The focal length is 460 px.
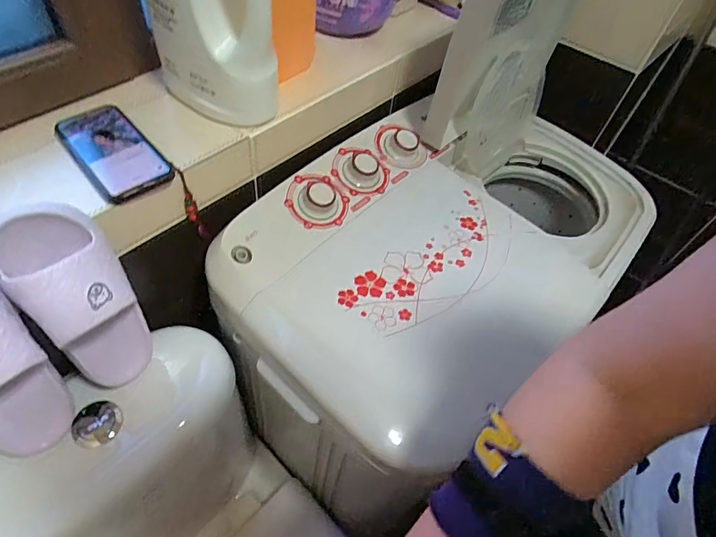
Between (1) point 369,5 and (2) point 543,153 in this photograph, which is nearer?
(1) point 369,5

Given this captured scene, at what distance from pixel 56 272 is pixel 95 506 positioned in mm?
312

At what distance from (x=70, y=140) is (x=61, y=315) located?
221 millimetres

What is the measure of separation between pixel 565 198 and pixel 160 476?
0.864m

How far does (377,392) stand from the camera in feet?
1.895

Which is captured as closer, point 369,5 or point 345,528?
point 369,5

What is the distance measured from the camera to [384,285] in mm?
594

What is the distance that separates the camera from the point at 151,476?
0.596 meters

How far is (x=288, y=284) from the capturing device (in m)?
0.571

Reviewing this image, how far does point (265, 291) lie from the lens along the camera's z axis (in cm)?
56.0

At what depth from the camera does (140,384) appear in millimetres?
610

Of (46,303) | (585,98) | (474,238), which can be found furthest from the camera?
(585,98)

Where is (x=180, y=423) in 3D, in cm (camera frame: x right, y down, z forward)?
(-25.1, 21.9, 63.5)

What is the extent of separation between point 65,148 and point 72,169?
3.4 centimetres

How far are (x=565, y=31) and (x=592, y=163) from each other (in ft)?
0.786

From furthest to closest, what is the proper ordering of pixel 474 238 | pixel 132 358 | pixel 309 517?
pixel 309 517, pixel 474 238, pixel 132 358

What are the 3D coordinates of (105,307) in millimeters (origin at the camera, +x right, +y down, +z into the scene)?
(-251, 39, 440)

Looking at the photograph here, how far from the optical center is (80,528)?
51.6 centimetres

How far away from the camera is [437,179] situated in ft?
2.365

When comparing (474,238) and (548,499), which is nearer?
(548,499)

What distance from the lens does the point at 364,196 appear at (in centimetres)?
67.1

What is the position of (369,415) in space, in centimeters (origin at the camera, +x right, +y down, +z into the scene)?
(1.3, 18.2, 57.6)

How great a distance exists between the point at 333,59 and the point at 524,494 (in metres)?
0.684
